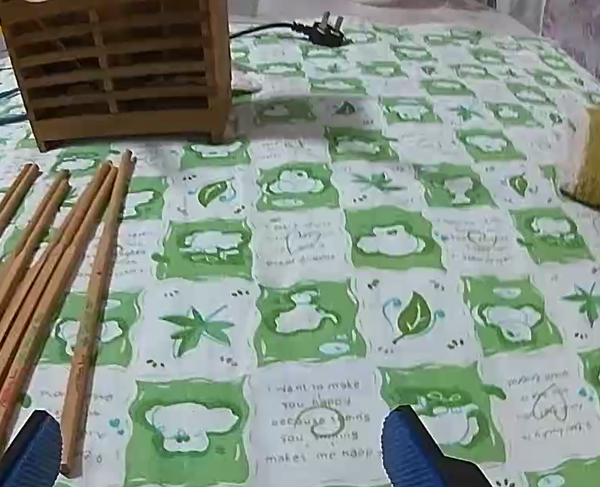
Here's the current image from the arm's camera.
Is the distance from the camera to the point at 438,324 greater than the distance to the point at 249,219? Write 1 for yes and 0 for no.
0
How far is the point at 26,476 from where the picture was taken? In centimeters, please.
8.0
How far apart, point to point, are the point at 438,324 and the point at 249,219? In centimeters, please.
10.7
